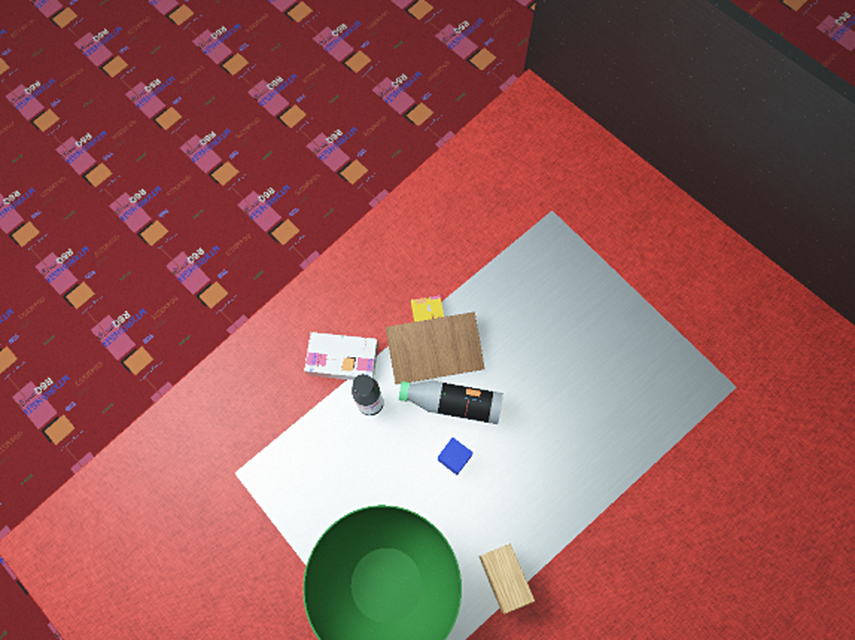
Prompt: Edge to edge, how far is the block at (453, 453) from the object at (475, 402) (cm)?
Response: 3.3

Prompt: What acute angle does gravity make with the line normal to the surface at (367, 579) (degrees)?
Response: 0

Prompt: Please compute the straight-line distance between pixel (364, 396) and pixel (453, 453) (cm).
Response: 16.3

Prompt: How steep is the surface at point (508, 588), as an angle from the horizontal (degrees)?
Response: 0

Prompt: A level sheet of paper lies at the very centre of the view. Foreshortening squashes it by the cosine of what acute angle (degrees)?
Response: 18

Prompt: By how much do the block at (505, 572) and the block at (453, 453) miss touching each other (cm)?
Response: 12.0

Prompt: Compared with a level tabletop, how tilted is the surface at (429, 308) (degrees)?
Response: 0

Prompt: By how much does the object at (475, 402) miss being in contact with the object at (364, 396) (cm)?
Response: 2.5

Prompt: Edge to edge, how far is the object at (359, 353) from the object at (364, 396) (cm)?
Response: 1.2

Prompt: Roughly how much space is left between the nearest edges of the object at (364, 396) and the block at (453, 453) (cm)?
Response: 11.7

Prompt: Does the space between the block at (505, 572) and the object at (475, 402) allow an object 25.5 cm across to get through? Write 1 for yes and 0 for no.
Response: 0

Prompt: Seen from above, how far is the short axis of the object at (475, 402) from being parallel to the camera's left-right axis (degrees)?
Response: 78

